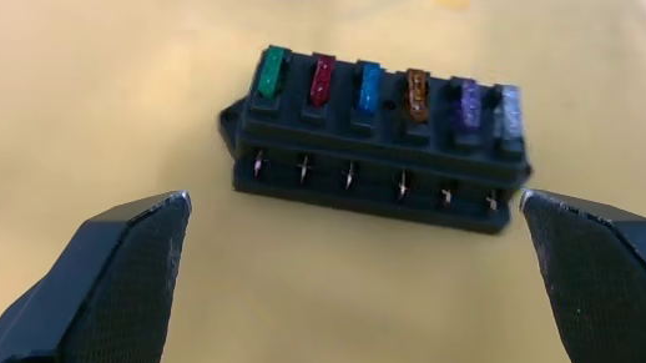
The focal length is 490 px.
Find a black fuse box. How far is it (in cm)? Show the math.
Position in the image: (303, 145)
Endpoints: (221, 113), (529, 164)
Size in the image = √((529 − 221)² + (164 − 113)²) = 312 px
True size ≈ 10.5 cm
Depth = focal length × true size ÷ size in the image = 490 × 10.5 ÷ 312 = 16.5 cm
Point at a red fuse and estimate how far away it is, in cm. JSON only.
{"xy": [323, 76], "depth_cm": 16.1}
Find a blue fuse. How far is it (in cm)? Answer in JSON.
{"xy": [373, 72], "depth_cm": 16.4}
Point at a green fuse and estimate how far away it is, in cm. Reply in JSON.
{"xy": [273, 62], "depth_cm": 16.5}
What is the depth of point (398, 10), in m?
0.23
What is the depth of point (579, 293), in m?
0.08
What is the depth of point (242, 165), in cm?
16.4
